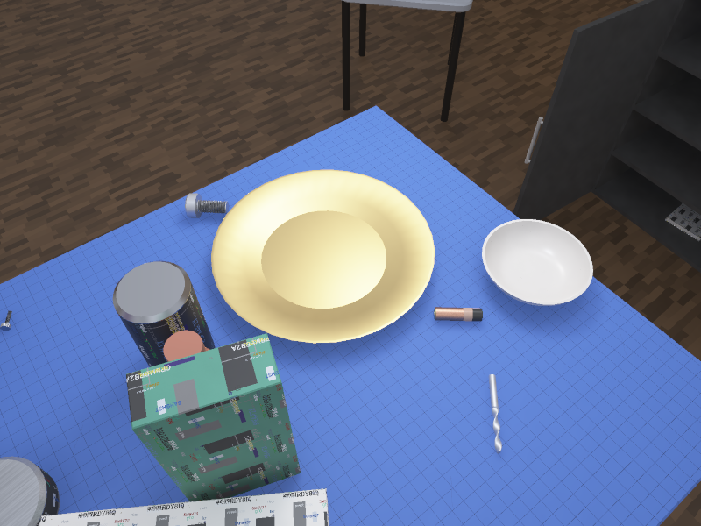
Prompt: Depth-wise, the bowl @ (537,262) or the can @ (159,308): which comes first?
Response: can

Prompt: Please tell me the depth of the plate @ (322,256) as seen from the camera. Answer in cm. Leave out the unit.
Response: 65.6

Prompt: Pick the farther one: point (251,159) or the bolt @ (203,206).
Response: point (251,159)

Prompt: Checking: how far is point (495,258) from my camera right now, in cm? Leave out the unit.
Response: 64.6

Prompt: Quick one: depth of point (333,34), in cm? Leave out the unit.
Response: 252.0

Prompt: how about point (392,351), is it farther than 100 centimetres from the camera
(yes/no)
Response: no

